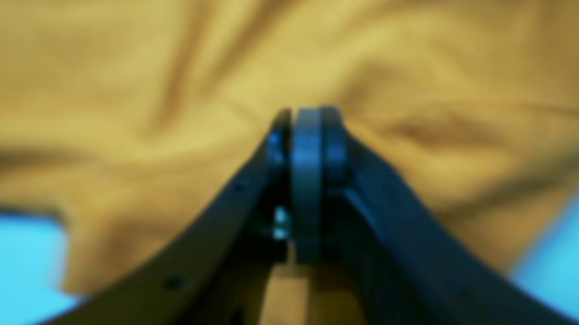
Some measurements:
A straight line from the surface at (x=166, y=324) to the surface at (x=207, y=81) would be 11 cm long.
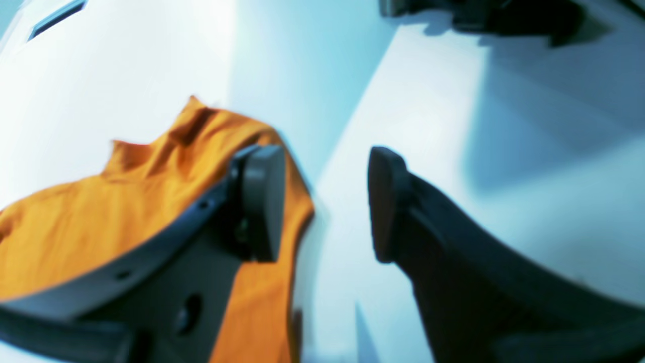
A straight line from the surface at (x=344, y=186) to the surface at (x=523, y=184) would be 13 cm long.
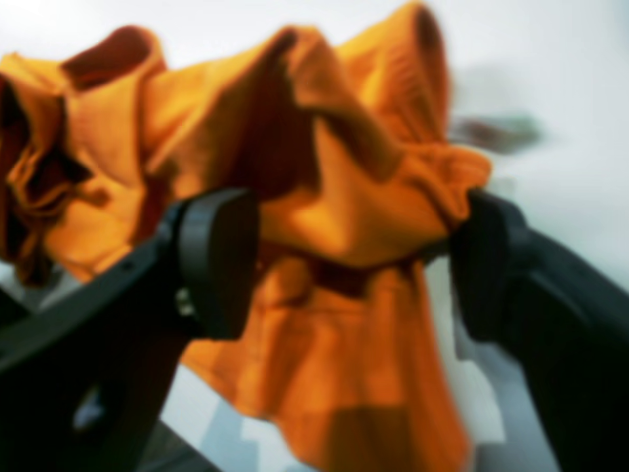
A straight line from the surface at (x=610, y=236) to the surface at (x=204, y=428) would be 19 cm long.
